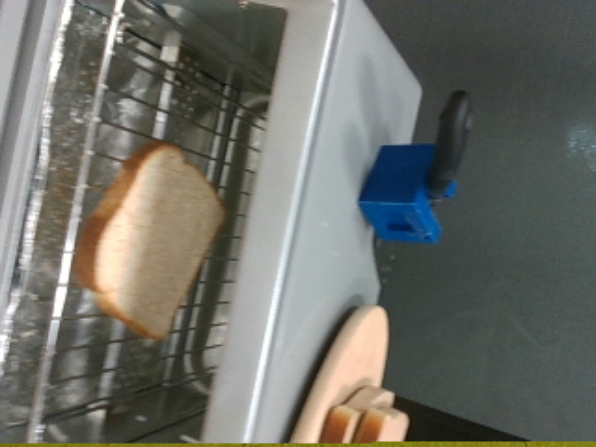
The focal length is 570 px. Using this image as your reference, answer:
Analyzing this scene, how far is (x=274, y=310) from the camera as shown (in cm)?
28.7

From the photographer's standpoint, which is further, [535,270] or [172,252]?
[535,270]

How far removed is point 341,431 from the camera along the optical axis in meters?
0.32

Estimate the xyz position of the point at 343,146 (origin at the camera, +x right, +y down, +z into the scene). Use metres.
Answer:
(0.021, -0.042, 0.320)

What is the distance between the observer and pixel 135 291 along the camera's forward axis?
0.34 m

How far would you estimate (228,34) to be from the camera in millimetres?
349

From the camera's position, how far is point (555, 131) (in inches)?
21.69

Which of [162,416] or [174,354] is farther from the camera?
[174,354]

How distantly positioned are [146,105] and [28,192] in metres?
0.12

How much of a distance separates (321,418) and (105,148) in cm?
23.4

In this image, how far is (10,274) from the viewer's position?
330 millimetres

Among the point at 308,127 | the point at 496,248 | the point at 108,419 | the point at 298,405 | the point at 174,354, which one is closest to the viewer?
the point at 308,127

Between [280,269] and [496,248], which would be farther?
[496,248]

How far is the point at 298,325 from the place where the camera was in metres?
0.31

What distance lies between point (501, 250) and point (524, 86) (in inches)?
6.46

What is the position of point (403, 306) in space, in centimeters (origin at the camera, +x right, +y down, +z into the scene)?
(10.0, 8.9, 59.3)

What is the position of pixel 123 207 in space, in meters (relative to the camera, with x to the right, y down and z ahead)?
(-0.101, -0.007, 0.315)

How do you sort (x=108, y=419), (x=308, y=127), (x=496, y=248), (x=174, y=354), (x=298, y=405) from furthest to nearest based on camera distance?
1. (x=496, y=248)
2. (x=174, y=354)
3. (x=108, y=419)
4. (x=298, y=405)
5. (x=308, y=127)

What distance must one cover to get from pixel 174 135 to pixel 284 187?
0.19 m

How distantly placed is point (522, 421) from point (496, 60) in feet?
1.16

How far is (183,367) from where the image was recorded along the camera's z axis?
1.683 ft

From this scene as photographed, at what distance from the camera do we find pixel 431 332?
1.899 feet

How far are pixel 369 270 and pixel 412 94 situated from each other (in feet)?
0.45
